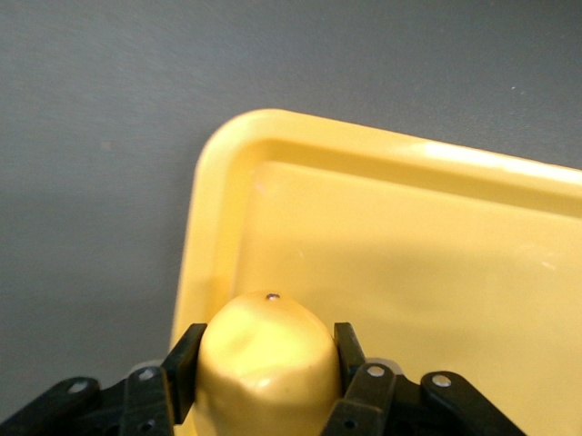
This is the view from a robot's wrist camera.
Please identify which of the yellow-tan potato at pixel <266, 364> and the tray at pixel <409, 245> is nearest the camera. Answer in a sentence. Measured from the camera, the closer of the yellow-tan potato at pixel <266, 364> and the tray at pixel <409, 245> is the yellow-tan potato.
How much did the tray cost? Can't tell from the photo.
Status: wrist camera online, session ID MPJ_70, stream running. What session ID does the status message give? The session ID is MPJ_70.
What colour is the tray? Yellow.
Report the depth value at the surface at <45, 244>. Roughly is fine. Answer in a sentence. The camera's distance to the surface at <45, 244> comes out to 0.21 meters.
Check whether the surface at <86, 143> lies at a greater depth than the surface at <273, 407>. yes
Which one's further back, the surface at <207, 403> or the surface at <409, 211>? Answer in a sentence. Comparing the surface at <207, 403> with the surface at <409, 211>, the object at greater depth is the surface at <409, 211>.
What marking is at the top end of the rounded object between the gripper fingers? It has a small dark spot with a shiny glint.
